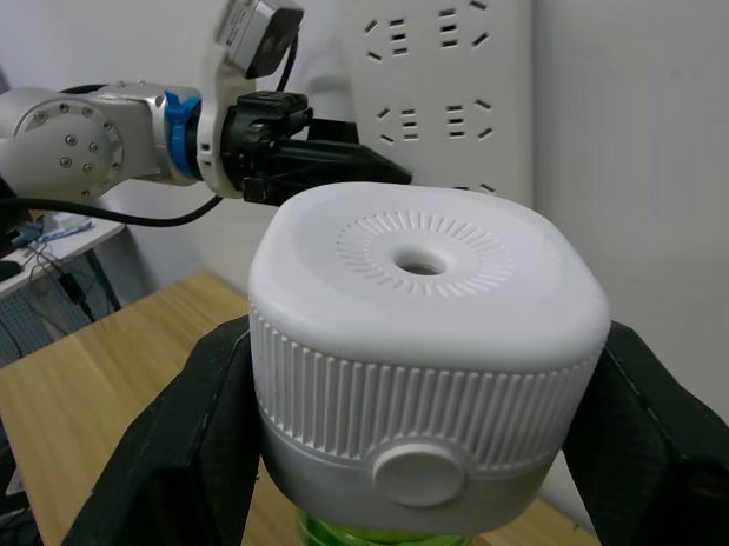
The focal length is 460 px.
Which has more distance from the camera: point (448, 387) or point (216, 66)?
A: point (216, 66)
B: point (448, 387)
Answer: A
What's the distance to point (545, 350) from the camera position?
A: 6.0 cm
B: 11.1 cm
Answer: A
How far is point (322, 459) from where the picture was taken?
A: 12.4 cm
B: 6.7 cm
Answer: B
What's the as-the-crow-flies distance from point (322, 459) to point (144, 166)?
A: 17.4 cm
B: 40.5 cm
C: 11.4 cm
D: 26.5 cm
Answer: D
In this picture, how far from the camera is point (144, 166)?
A: 28.0 cm
B: 41.2 cm
Answer: A
